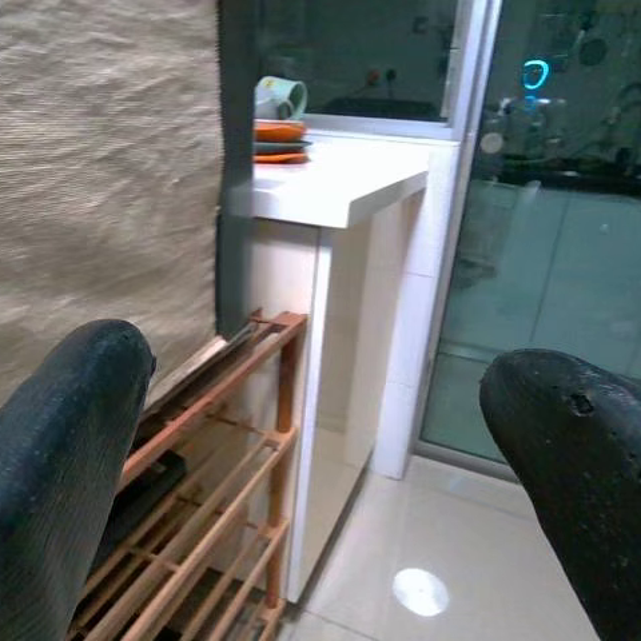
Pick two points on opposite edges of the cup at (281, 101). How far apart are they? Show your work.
Physical span ≈ 7.5 cm
Endpoints: (281, 78), (281, 119)
Span in the image = 119 - 78 = 41 px
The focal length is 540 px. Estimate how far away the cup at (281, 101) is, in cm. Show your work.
Depth = focal length × physical span / span in the image = 540 × 7.5 / 41 = 98.8 cm
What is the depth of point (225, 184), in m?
0.485
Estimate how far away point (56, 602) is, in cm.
6.8
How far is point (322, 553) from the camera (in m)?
1.061
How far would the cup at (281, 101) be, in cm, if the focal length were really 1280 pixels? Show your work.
Depth = focal length × physical span / span in the image = 1280 × 7.5 / 41 = 234.1 cm
